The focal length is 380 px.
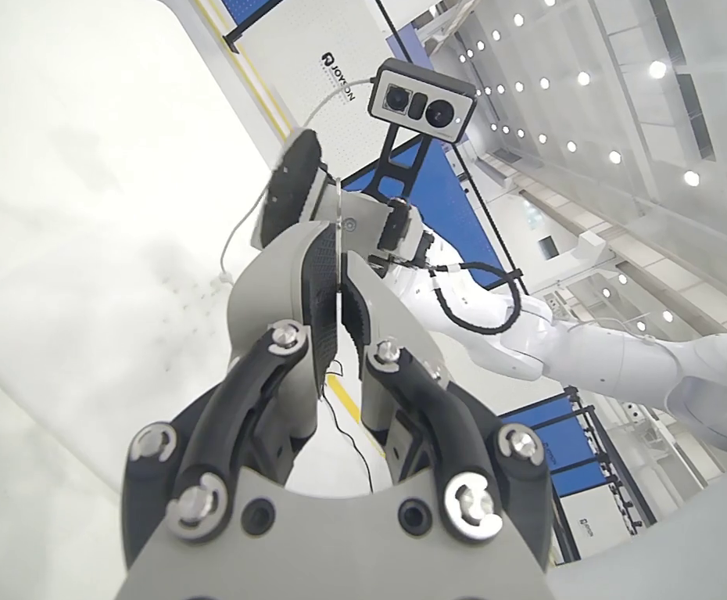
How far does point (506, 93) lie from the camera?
364.22 inches

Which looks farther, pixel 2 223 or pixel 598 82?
pixel 598 82

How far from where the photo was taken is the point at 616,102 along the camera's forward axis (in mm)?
7310

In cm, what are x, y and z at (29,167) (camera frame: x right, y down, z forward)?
(-25.2, -9.7, 25.0)

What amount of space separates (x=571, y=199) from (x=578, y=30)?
12.799 feet

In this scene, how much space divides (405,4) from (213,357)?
30.382 ft

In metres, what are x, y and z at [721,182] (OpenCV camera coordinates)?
(6.488, -2.074, 6.462)

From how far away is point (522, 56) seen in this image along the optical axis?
861.4 centimetres

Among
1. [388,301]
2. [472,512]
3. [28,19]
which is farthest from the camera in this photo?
[28,19]

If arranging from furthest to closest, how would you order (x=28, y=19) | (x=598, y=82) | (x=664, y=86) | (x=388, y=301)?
1. (x=598, y=82)
2. (x=664, y=86)
3. (x=28, y=19)
4. (x=388, y=301)

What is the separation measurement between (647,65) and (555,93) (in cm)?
229.0

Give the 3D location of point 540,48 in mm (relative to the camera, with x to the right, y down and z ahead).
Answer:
(4140, -5790, 8088)

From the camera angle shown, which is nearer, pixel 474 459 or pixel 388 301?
pixel 474 459

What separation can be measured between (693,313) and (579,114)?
4838mm

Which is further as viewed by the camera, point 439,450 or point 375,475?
point 375,475

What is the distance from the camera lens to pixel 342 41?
8.068 ft

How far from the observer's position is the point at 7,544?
0.179 meters

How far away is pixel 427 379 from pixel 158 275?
1.063 feet

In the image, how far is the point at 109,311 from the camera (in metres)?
0.278

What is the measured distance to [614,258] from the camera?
8.721m

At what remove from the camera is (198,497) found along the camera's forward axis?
0.204ft

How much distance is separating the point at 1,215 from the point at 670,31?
29.575ft

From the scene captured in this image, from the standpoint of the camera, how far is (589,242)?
27.777ft
